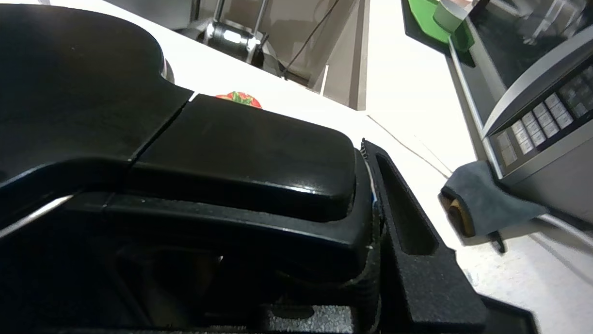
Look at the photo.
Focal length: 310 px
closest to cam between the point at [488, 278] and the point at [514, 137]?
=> point at [488, 278]
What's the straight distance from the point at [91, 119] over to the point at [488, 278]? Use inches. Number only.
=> 19.2
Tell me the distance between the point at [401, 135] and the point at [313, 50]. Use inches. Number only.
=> 40.9
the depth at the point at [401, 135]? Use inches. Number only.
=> 21.3
